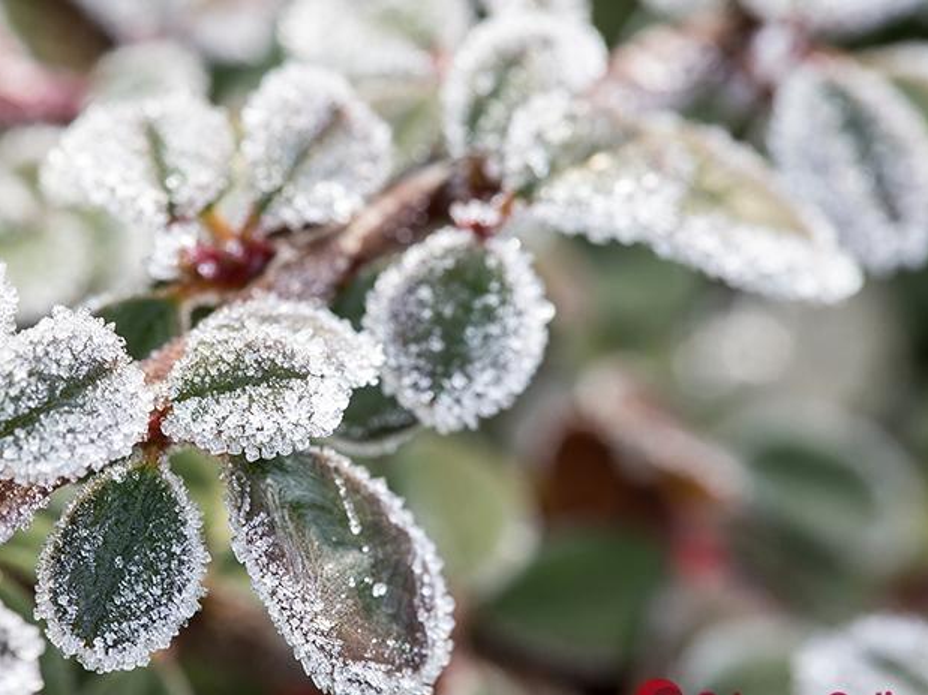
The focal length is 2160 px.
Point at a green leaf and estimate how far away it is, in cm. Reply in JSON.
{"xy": [344, 577], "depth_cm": 9.2}
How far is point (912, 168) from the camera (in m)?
0.122
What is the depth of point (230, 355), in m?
0.090
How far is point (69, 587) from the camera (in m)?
0.090
